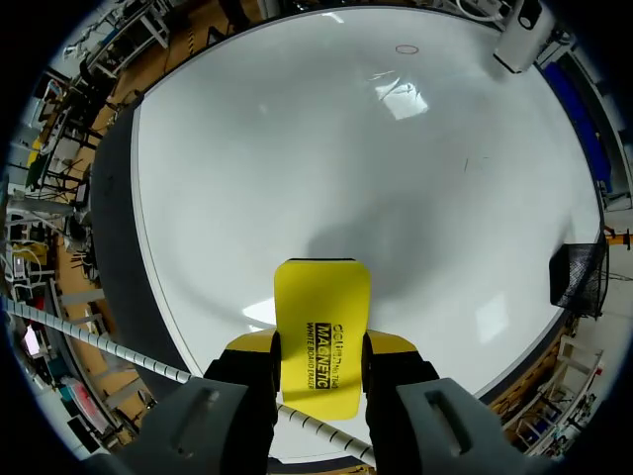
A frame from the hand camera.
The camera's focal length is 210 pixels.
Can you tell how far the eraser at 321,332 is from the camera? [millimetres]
93

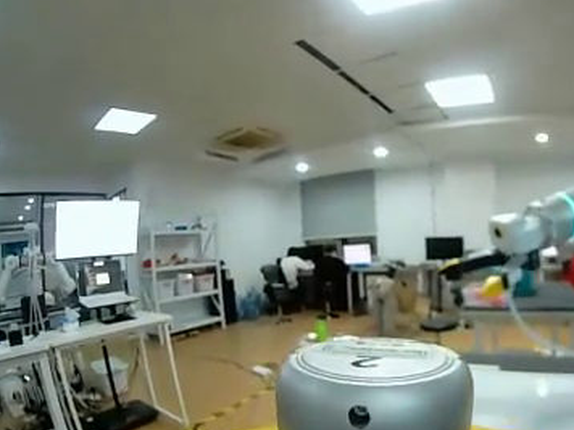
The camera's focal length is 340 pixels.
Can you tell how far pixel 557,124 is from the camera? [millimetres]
3023

